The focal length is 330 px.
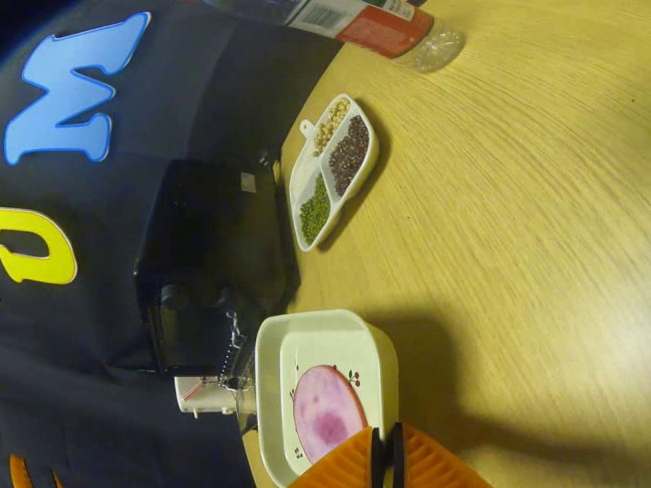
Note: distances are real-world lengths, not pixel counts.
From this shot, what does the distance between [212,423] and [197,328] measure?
0.98m

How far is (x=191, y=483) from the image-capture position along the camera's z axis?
0.83 m

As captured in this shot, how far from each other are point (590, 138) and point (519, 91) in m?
0.06

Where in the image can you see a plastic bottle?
(339,15)

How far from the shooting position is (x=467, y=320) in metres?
0.15

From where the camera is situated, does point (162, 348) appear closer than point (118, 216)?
Yes

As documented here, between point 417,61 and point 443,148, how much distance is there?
8.8cm

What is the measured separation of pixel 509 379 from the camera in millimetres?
115

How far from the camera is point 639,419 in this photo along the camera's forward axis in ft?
0.18

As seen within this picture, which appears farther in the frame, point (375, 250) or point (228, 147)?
point (228, 147)

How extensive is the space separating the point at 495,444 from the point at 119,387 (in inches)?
51.47

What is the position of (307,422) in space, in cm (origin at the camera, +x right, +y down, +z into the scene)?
(-1.6, 12.9, 17.8)

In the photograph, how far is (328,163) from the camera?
1.032 ft

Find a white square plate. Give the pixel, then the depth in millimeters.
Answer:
(329, 335), 183 millimeters

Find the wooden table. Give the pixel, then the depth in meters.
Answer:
(589, 260), 0.094 meters

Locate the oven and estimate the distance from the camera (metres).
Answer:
(209, 250), 0.348 metres

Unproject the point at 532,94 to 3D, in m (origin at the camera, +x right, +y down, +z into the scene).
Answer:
(0.101, -0.097, 0.127)

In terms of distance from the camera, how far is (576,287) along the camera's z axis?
9.7cm

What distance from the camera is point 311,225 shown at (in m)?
0.33

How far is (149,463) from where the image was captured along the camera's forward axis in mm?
824

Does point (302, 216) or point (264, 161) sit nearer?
point (302, 216)
